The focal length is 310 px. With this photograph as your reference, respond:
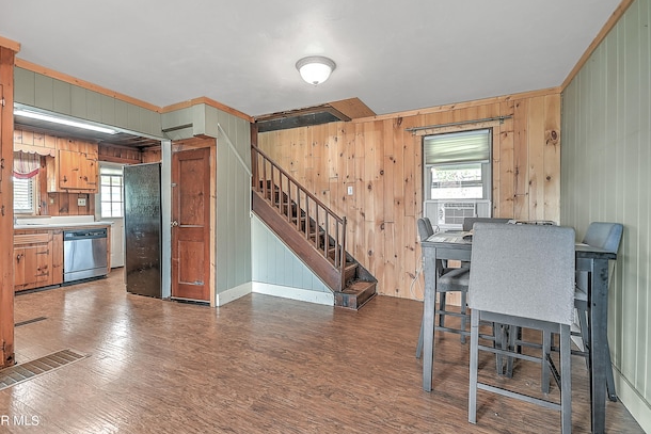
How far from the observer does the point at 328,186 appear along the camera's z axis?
466 cm

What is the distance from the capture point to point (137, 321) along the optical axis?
3.28 m

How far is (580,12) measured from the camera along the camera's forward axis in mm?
2000

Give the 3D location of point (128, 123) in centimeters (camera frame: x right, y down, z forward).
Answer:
(-226, -108, 349)

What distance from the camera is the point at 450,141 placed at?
3877mm

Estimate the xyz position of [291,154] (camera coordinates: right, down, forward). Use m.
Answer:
(-0.54, -1.02, 4.94)

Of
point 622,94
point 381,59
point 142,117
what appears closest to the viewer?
point 622,94

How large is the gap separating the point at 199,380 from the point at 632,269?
2.84 metres

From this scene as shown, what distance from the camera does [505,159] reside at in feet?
11.9

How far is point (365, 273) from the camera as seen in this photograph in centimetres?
442

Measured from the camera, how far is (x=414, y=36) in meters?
2.26

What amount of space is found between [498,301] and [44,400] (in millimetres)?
2806

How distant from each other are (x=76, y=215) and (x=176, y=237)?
9.36 ft

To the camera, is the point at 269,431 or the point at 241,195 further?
the point at 241,195

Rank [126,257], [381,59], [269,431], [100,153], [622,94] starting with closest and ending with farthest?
[269,431] < [622,94] < [381,59] < [126,257] < [100,153]

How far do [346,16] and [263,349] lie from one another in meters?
2.61

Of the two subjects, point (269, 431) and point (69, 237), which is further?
point (69, 237)

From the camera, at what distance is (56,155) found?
4.97 metres

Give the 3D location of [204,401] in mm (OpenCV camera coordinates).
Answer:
(-749, 1140, 1904)

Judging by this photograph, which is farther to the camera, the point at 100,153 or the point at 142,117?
the point at 100,153

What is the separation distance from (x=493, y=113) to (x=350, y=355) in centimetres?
317

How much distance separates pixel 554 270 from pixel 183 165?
13.1 feet

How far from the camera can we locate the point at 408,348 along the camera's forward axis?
2.64 meters
